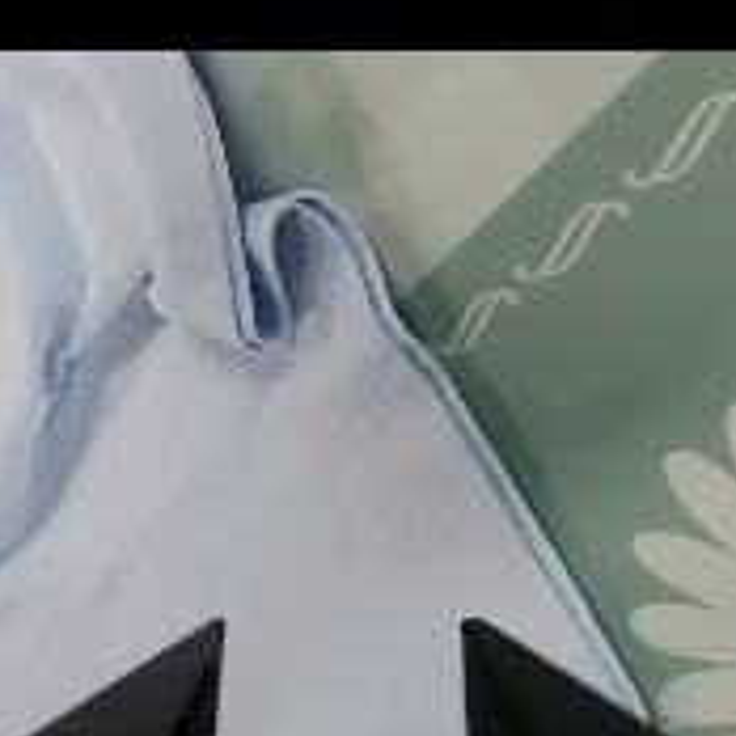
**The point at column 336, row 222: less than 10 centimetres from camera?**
No

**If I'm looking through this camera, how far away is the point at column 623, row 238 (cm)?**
23.9 centimetres

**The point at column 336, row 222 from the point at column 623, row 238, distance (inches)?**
3.5 inches

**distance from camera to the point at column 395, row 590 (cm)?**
30.1 centimetres

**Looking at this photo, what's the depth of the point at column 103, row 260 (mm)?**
368 millimetres

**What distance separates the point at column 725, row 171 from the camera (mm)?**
221 millimetres

